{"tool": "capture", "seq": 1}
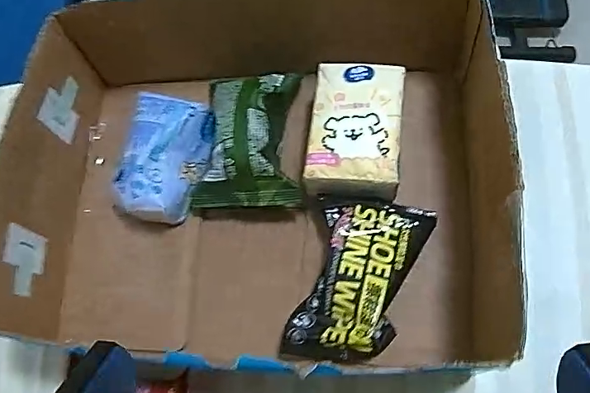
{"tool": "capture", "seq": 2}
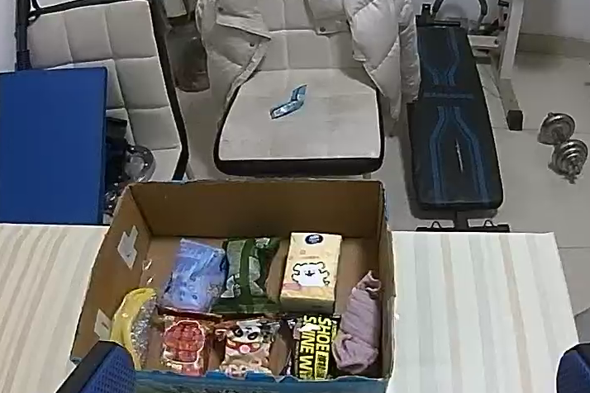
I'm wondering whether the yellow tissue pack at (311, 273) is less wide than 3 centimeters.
no
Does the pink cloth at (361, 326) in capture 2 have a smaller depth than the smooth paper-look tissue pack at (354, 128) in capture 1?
no
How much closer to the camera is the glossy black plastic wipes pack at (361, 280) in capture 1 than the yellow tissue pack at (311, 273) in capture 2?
26.1 centimeters
